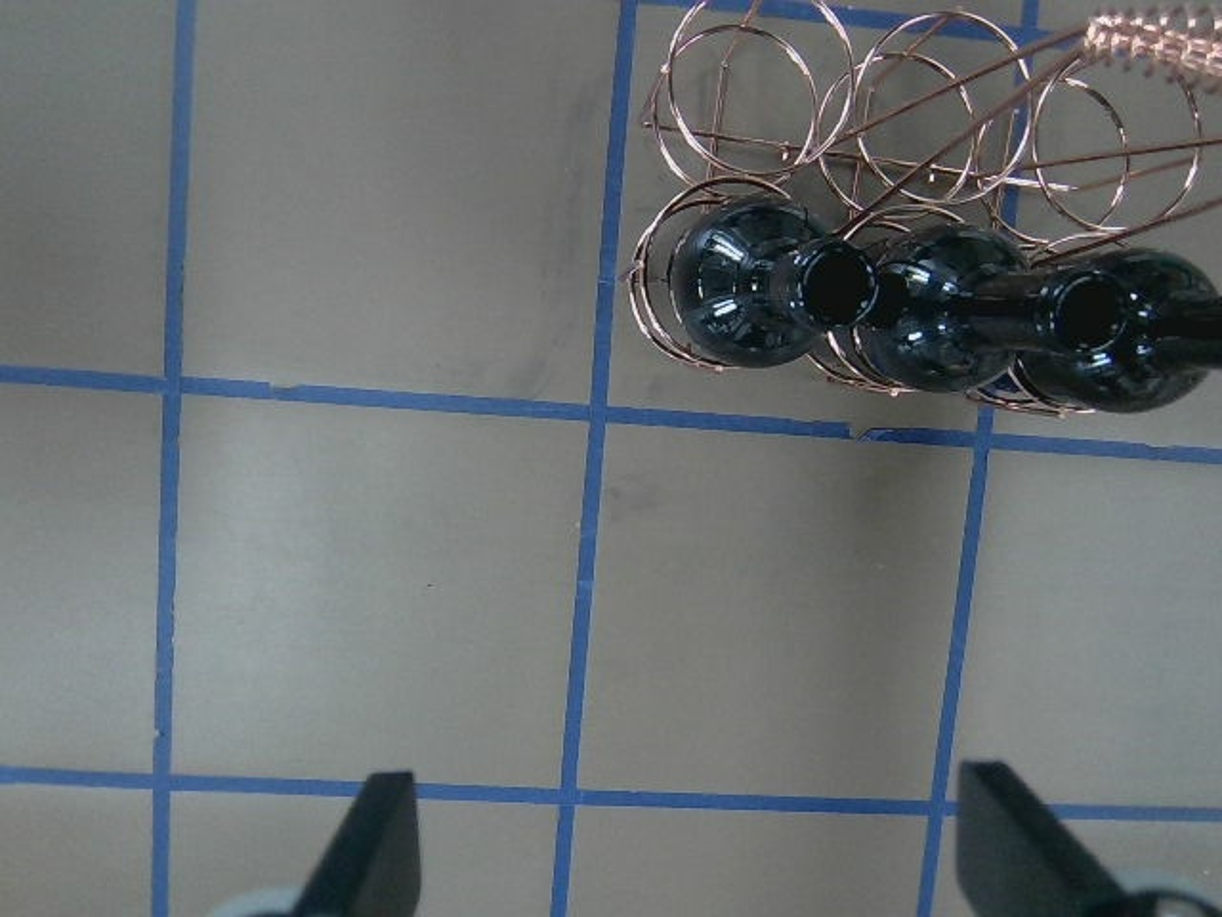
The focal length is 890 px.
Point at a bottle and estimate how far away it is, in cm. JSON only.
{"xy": [760, 277], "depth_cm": 33.0}
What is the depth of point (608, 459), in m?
0.529
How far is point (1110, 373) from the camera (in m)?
0.375
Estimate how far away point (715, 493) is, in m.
0.536
